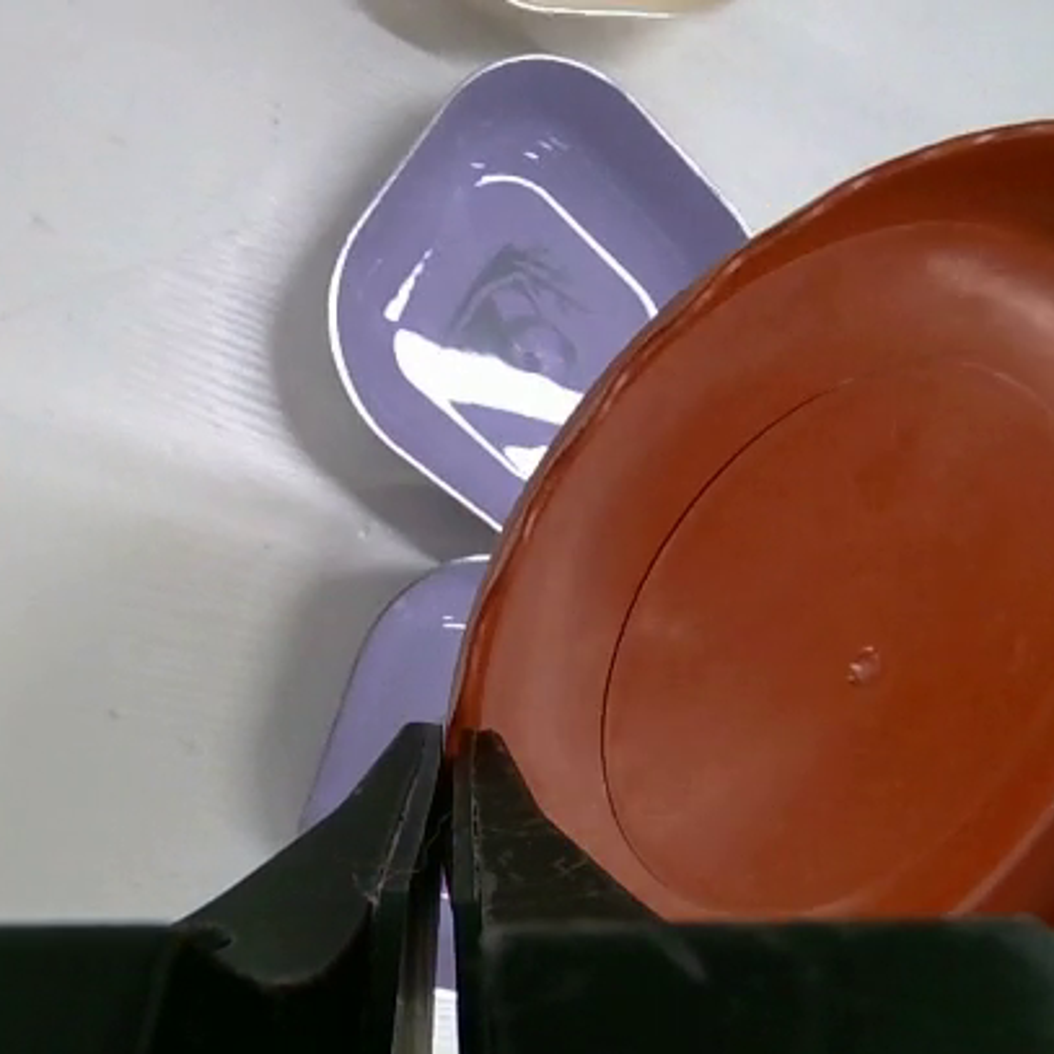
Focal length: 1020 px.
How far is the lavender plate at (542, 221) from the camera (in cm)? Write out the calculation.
Actual size ≈ 13.7 cm
Edges: (375, 429), (644, 114)
Size in pixels = √((644 - 375)² + (429 - 114)²) = 414 px
Depth = focal length · actual size / size in pixels = 1020 · 13.7 / 414 = 33.8 cm
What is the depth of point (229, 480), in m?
0.32
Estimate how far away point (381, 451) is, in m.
0.34
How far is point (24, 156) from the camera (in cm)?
28.9
